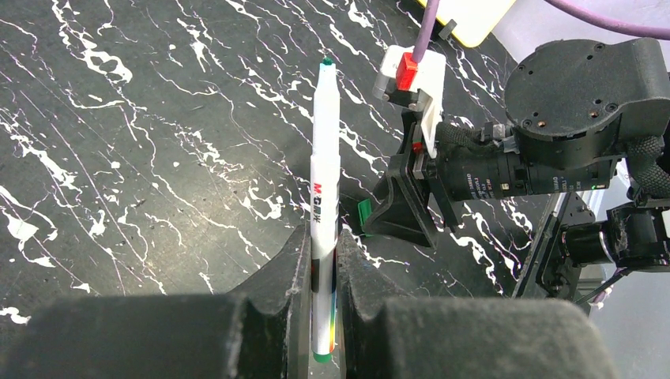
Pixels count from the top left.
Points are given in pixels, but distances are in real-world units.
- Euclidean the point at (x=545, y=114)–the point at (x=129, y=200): 12.2 inches.
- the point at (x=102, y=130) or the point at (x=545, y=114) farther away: The point at (x=102, y=130).
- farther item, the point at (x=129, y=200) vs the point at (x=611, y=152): The point at (x=129, y=200).
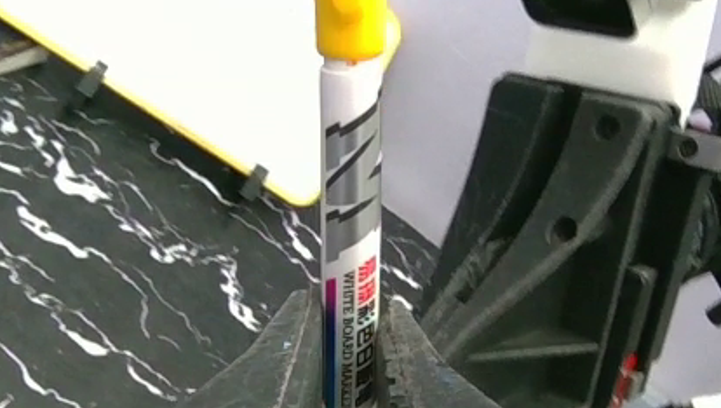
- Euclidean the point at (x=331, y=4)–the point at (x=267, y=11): 22.1 inches.
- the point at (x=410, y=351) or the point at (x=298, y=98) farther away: The point at (x=298, y=98).
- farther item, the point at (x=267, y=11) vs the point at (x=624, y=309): The point at (x=267, y=11).
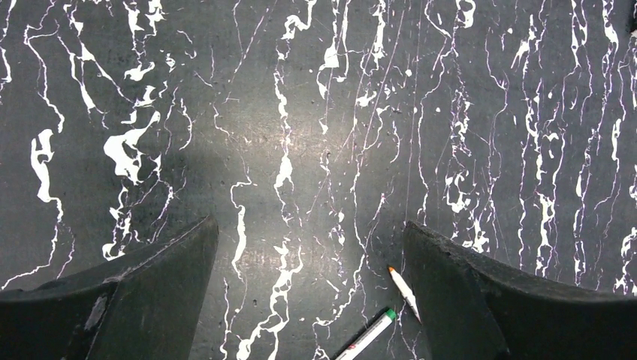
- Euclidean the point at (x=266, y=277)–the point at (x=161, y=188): 4.5 inches.
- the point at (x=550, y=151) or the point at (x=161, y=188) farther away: The point at (x=550, y=151).
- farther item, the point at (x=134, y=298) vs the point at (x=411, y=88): The point at (x=411, y=88).
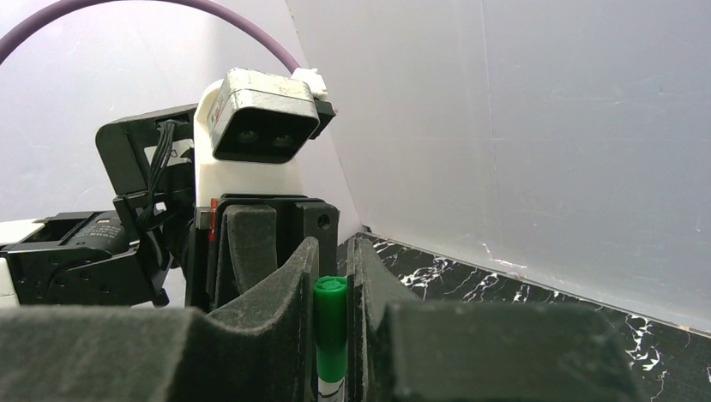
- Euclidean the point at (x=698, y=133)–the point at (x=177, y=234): 19.8 inches.
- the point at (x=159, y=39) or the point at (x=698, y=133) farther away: The point at (x=159, y=39).
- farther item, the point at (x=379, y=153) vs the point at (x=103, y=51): The point at (x=379, y=153).
